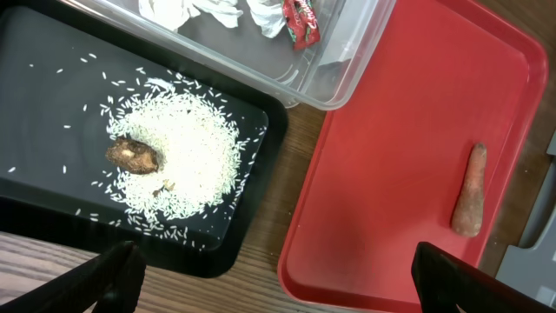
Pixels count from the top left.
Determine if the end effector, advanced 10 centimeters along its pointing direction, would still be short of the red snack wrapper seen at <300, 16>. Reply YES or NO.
YES
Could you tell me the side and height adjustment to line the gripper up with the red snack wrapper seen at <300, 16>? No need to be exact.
Go 2 centimeters to the right and 8 centimeters up.
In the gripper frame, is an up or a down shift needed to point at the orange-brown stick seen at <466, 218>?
To aim directly at the orange-brown stick seen at <466, 218>, the end effector must shift, in its own frame, down.
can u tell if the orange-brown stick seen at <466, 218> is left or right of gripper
Right, as far as I can tell.
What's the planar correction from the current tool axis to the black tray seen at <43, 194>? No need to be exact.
The sideways and vertical offset from the gripper's axis to the black tray seen at <43, 194> is 22 centimeters to the left and 7 centimeters down.
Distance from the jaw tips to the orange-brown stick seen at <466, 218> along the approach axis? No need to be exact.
It's 23 centimeters.
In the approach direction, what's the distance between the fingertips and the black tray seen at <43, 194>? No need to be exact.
It's 15 centimeters.
